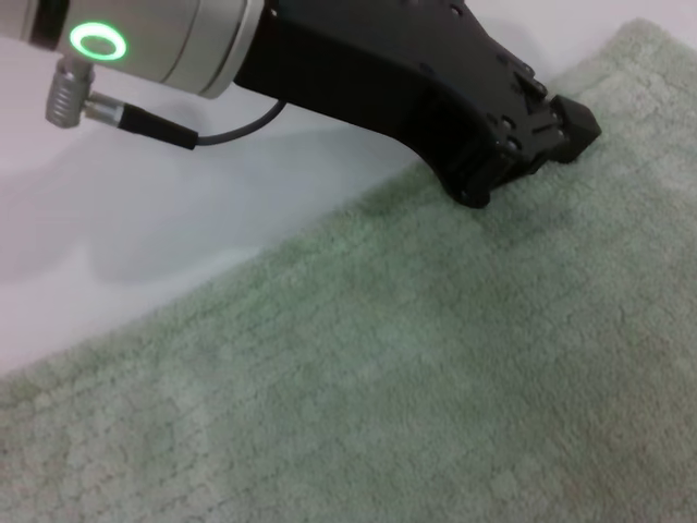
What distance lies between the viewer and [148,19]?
168mm

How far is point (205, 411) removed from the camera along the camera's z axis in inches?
9.18

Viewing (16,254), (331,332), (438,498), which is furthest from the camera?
(16,254)

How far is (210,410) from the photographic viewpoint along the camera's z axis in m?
0.233

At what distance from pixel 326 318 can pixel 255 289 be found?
31 millimetres

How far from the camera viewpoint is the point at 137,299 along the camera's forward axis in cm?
27.1

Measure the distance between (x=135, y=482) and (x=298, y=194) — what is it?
13.0cm

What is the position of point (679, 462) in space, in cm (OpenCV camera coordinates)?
(10.0, 6.2, 20.6)

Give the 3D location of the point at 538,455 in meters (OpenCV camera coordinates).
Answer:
(0.058, 0.062, 0.212)

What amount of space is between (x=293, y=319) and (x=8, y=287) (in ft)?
0.428

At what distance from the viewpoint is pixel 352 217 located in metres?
0.263

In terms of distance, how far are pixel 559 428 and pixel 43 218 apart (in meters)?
0.236

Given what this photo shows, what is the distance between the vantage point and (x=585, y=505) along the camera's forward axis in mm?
204

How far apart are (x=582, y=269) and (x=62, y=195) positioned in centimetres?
22.9

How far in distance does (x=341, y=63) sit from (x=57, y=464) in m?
0.166

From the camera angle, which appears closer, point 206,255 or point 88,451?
point 88,451

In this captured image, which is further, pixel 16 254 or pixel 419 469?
pixel 16 254

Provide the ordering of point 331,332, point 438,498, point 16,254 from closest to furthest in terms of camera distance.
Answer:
point 438,498
point 331,332
point 16,254

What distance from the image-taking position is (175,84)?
0.189m

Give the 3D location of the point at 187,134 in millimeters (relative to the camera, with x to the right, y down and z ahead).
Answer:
(-58, -44, 230)

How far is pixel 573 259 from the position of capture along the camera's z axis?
0.244 m

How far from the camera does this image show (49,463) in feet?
0.756

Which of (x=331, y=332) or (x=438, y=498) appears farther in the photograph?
(x=331, y=332)
